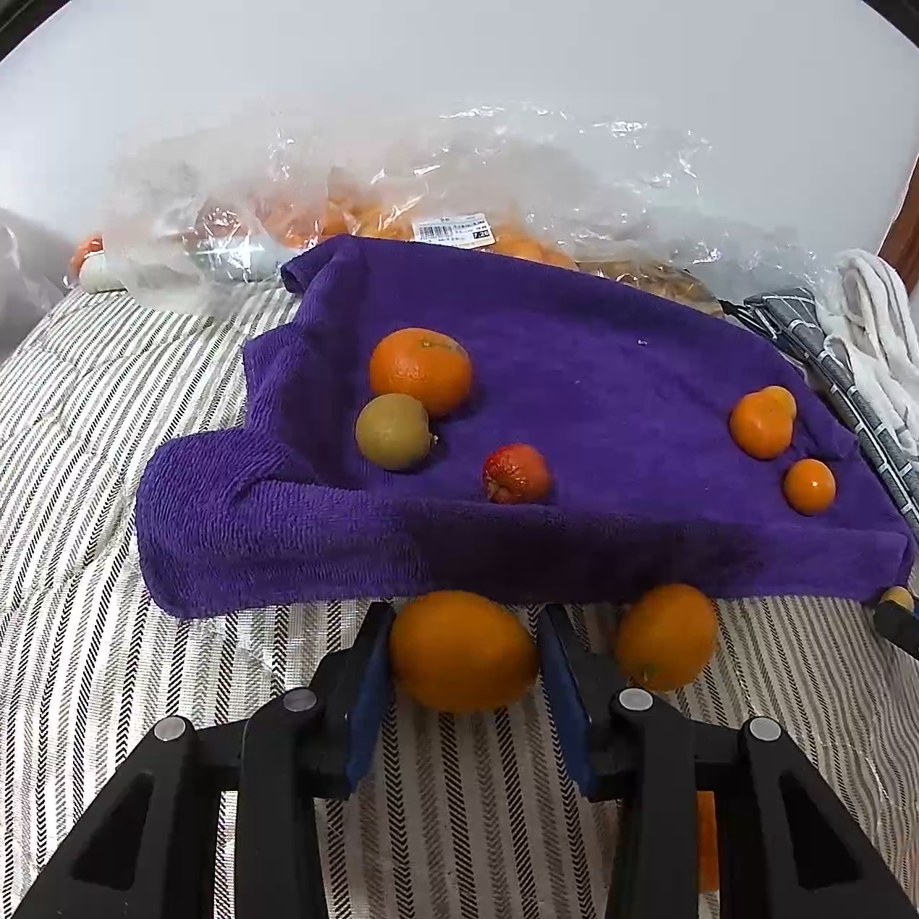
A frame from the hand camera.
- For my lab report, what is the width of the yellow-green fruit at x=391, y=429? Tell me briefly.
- Looks like 2.5 cm.
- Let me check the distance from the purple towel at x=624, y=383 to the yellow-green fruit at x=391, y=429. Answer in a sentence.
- They're about 15.3 cm apart.
